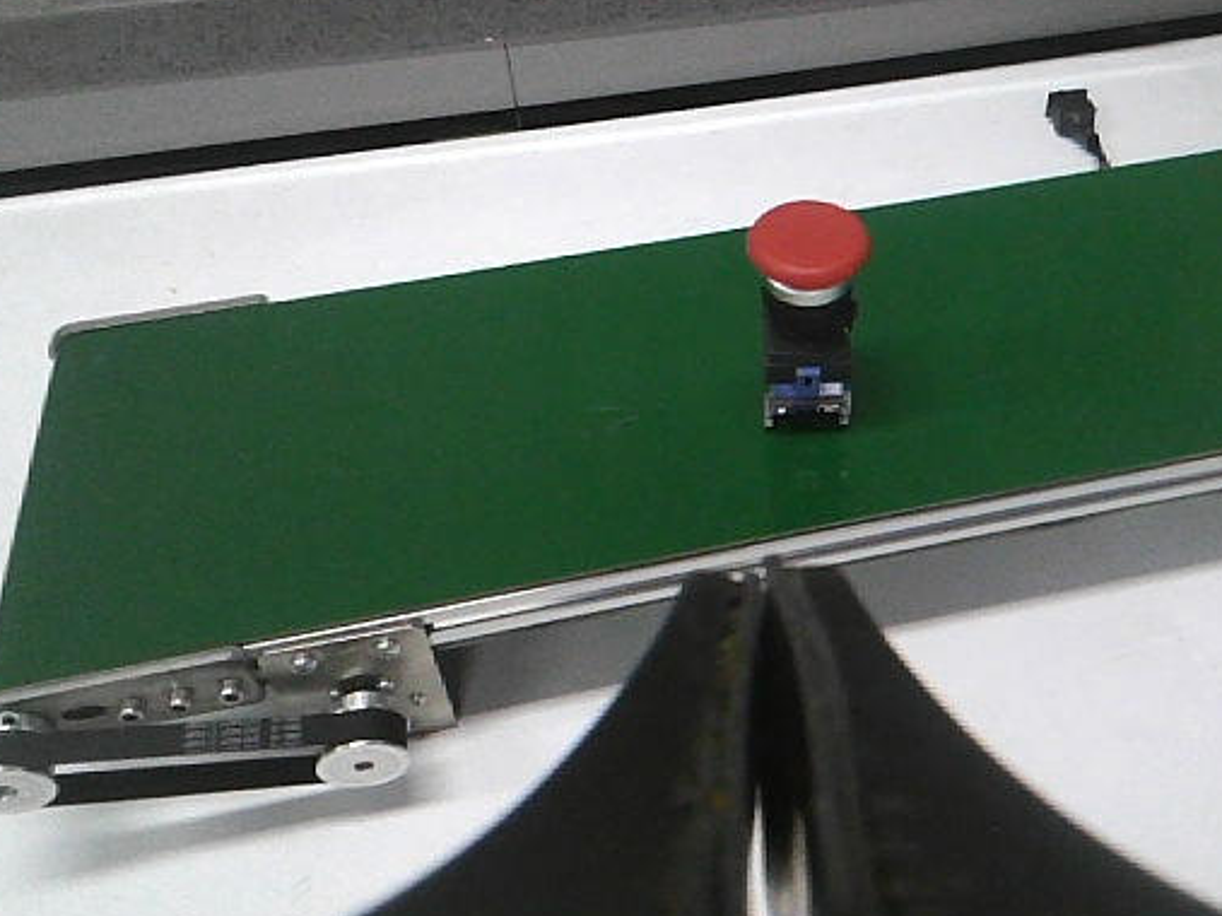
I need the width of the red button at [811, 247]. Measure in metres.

0.037 m

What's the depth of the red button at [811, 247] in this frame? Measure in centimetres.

35.2 cm

